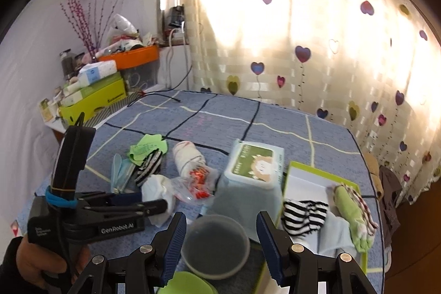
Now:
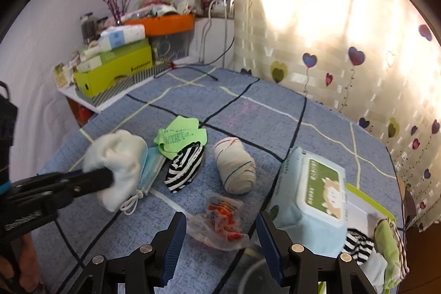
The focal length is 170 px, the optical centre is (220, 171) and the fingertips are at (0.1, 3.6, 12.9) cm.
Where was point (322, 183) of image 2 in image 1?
[251, 158]
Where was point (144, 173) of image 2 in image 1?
[118, 176]
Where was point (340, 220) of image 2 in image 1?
[268, 183]
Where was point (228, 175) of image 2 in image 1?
[181, 167]
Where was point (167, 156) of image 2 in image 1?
[136, 163]
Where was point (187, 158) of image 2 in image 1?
[149, 161]
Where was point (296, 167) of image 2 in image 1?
[232, 152]
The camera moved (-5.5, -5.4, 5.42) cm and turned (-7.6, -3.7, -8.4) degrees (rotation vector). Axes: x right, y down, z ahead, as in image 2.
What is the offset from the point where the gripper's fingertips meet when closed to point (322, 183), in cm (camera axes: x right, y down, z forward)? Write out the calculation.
Match in image 1: (251, 158)
Lens distortion: too large to triangulate
Estimated depth ≈ 17.1 cm
Right of the camera ≈ 11.8 cm
Down from the camera ≈ 1.3 cm
From the fingertips = (right, down, depth) - fingertips = (11.8, 1.3, 17.1) - (0.1, 3.6, 12.9) = (11.7, -2.3, 4.2) cm
Between the fingers? no
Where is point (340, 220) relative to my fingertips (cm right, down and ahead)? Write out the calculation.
Match in image 1: (268, 183)
Lens distortion: too large to triangulate
Estimated depth ≈ 14.0 cm
Right of the camera ≈ 12.5 cm
Down from the camera ≈ 5.2 cm
From the fingertips = (right, down, depth) - fingertips = (12.5, 5.2, 14.0) - (0.1, 3.6, 12.9) = (12.4, 1.6, 1.1) cm
Between the fingers? no
